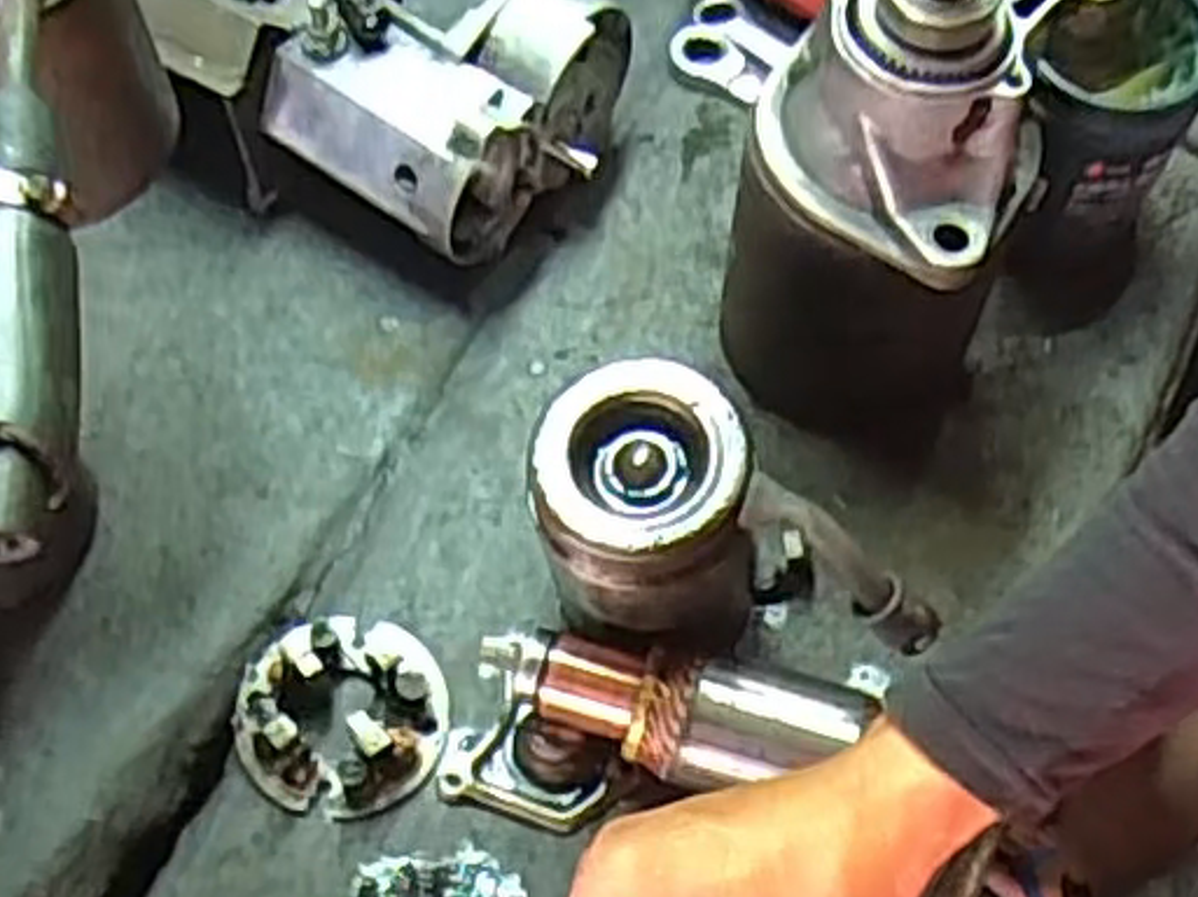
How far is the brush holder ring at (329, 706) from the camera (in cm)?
53.8
